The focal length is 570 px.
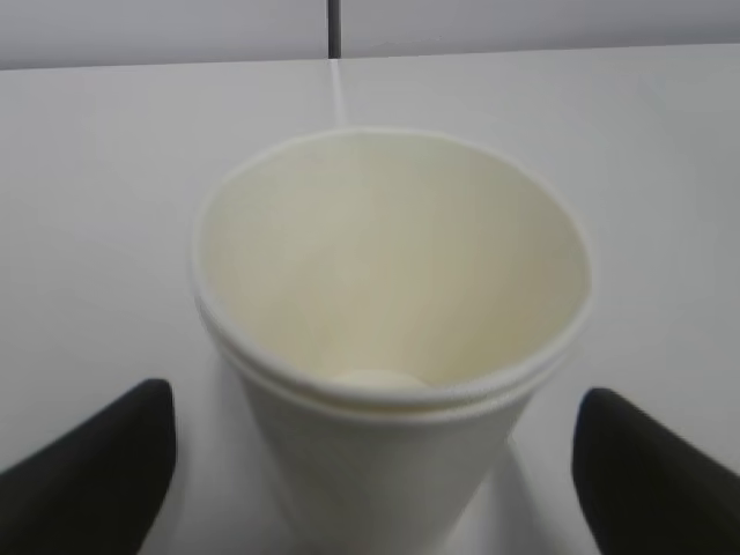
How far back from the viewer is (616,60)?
36.4 cm

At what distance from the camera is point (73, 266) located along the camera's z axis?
0.202 m

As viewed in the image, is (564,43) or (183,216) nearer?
(183,216)

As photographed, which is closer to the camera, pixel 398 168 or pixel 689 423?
pixel 398 168

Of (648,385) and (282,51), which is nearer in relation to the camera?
(648,385)

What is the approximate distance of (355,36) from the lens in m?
0.358

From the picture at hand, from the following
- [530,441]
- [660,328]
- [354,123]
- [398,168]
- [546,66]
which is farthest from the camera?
[546,66]

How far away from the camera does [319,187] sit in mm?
125

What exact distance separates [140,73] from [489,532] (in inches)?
11.77

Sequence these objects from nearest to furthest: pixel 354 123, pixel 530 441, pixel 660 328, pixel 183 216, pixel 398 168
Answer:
1. pixel 398 168
2. pixel 530 441
3. pixel 660 328
4. pixel 183 216
5. pixel 354 123

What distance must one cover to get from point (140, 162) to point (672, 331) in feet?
0.732

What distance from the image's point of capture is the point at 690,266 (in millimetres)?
214

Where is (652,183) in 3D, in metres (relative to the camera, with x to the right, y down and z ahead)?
(0.127, -0.034, 0.258)

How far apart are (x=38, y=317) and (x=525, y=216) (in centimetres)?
15.4

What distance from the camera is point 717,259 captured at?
8.57 inches

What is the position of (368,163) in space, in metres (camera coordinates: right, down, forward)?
(0.000, -0.021, 0.127)

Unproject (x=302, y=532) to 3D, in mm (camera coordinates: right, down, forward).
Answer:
(-16, 65, 136)

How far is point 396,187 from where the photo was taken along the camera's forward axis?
131mm

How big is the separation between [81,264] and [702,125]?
303 mm

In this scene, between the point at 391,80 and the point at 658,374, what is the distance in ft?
0.736

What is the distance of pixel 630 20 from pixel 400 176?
1.108ft

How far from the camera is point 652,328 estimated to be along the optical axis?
188 mm

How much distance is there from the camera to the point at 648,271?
21.1 cm
